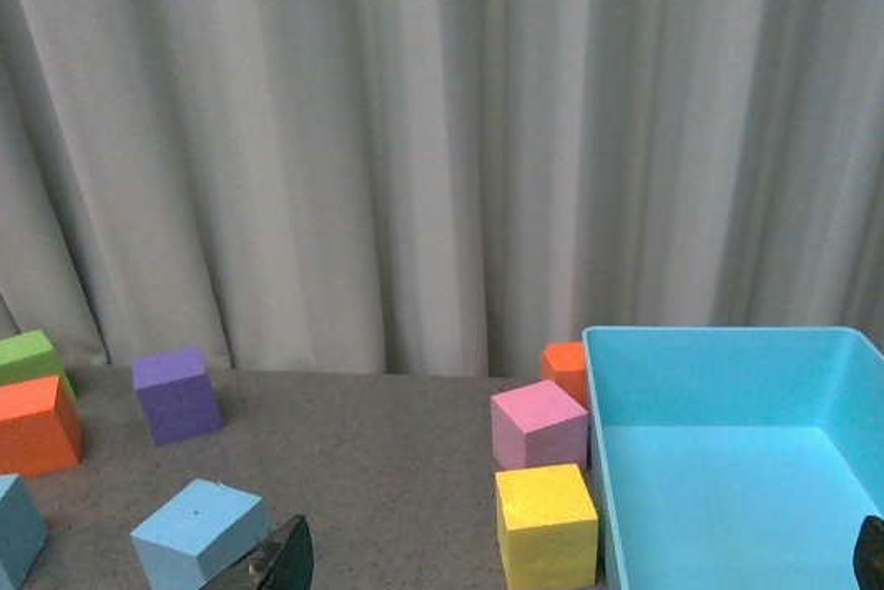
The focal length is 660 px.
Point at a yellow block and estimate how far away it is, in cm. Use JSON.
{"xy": [545, 514], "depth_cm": 42.9}
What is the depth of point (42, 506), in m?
0.539
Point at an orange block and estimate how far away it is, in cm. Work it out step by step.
Pixel: (34, 431)
Edges: (19, 382), (39, 474)
Span in pixels = sqrt((39 - 19)**2 + (474 - 382)**2) = 94 px
Actual span ~ 8.5 cm
Depth = focal length * actual span / span in pixels = 660 * 8.5 / 94 = 59.7 cm
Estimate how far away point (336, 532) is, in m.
0.508
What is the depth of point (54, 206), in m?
0.673
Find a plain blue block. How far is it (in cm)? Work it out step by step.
Pixel: (210, 522)
Edges: (146, 572), (250, 494)
Span in pixels = sqrt((250 - 146)**2 + (572 - 494)**2) = 130 px
Actual span ~ 8.1 cm
Depth = focal length * actual span / span in pixels = 660 * 8.1 / 130 = 41.1 cm
